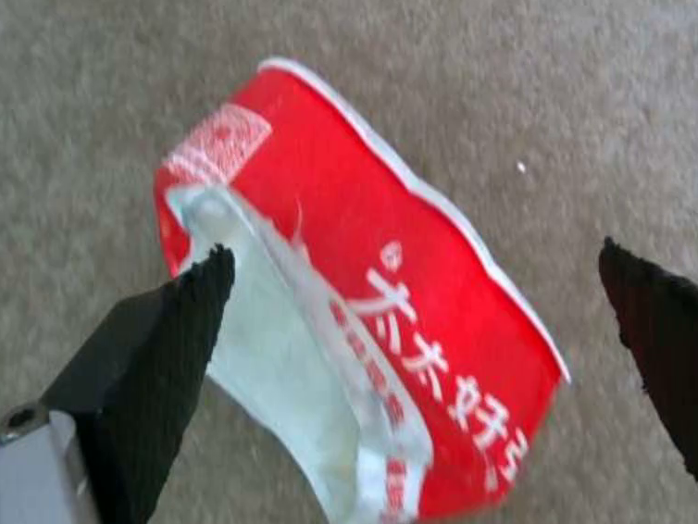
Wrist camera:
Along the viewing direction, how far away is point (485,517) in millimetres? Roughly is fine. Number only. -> 175
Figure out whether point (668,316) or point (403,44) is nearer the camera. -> point (668,316)
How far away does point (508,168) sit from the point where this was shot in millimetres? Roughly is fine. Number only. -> 211
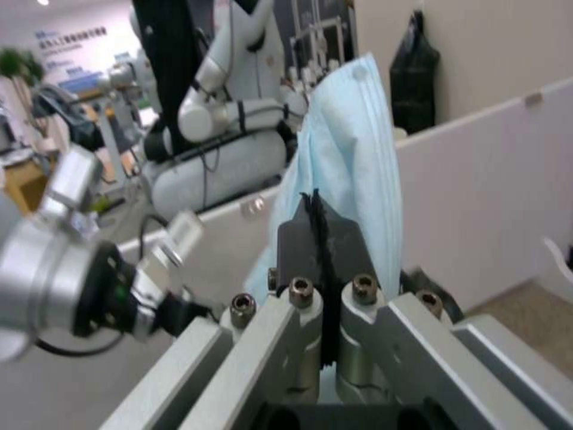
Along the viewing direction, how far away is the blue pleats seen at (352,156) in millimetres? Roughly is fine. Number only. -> 136
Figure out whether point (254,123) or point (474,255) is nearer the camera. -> point (474,255)
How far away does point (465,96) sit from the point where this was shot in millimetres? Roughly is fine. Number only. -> 1067
